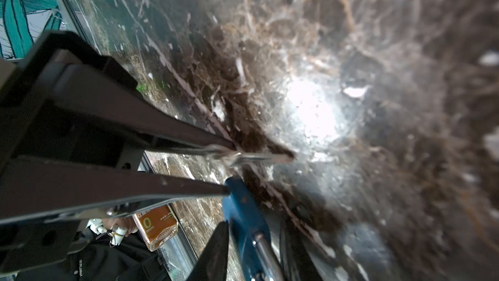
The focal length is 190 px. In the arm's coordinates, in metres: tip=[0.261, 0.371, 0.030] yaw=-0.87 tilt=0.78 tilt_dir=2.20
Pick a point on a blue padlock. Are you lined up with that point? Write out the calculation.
Blue padlock: at (245, 211)
Going straight down, the gripper lands at: (250, 231)
Gap right in the picture ≈ 0.002 m
Gap up in the picture ≈ 0.016 m
Picture right, in the arm's axes = (cos(yaw), sin(yaw)) = (cos(-0.87), sin(-0.87)) = (0.645, -0.764)
Picture up, in the arm's axes = (-sin(yaw), cos(yaw)) = (0.764, 0.645)
Move = gap right × picture right + gap up × picture up = 0.002 × (0.645, -0.764) + 0.016 × (0.764, 0.645) = (0.014, 0.009) m
New position = tip + move = (0.261, 0.371) + (0.014, 0.009) = (0.275, 0.380) m
Distance to move = √(0.014² + 0.009²) = 0.017 m
Lined up (within 0.02 m)? 0.017 < 0.02, so yes
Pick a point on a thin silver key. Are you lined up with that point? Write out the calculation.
Thin silver key: at (256, 157)
Going straight down, the gripper lands at: (250, 231)
Gap right in the picture ≈ -0.006 m, after correcting for the viewing angle (in raw pixels, the point is right of the landing spot)
Gap up in the picture ≈ 0.033 m
Picture right, in the arm's axes = (cos(yaw), sin(yaw)) = (cos(-0.87), sin(-0.87)) = (0.645, -0.764)
Picture up, in the arm's axes = (-sin(yaw), cos(yaw)) = (0.764, 0.645)
Move = gap right × picture right + gap up × picture up = -0.006 × (0.645, -0.764) + 0.033 × (0.764, 0.645) = (0.021, 0.026) m
New position = tip + move = (0.261, 0.371) + (0.021, 0.026) = (0.282, 0.397) m
Distance to move = √(0.021² + 0.026²) = 0.033 m
Lined up (within 0.02 m)? 0.033 ≥ 0.02, so no
